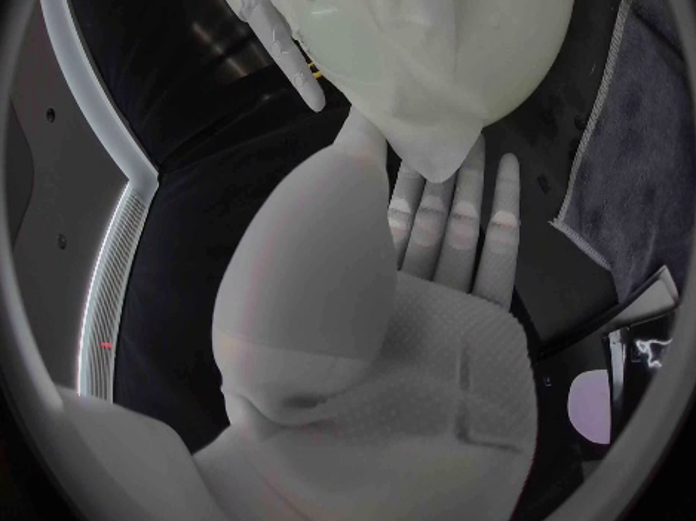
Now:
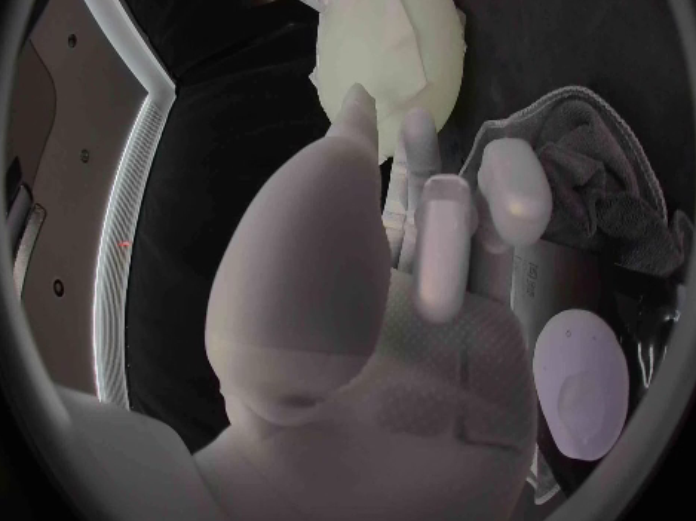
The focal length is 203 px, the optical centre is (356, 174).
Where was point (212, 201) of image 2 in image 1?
[195, 299]
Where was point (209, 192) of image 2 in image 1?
[192, 288]
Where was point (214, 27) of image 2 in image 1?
[192, 106]
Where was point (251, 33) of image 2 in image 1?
[231, 108]
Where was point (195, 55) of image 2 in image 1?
[175, 139]
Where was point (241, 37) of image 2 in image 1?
[221, 115]
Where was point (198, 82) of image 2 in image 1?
[180, 167]
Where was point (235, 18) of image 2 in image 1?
[213, 94]
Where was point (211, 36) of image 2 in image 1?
[190, 116]
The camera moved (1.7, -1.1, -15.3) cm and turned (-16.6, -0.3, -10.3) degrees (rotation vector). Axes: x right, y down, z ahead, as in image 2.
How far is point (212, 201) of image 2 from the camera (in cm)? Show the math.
Match in image 1: (195, 299)
Lens distortion: too large to triangulate
Depth ~ 77.1 cm
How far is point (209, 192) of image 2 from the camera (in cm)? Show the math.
Match in image 1: (192, 288)
Lens distortion: too large to triangulate
Depth ~ 79.1 cm
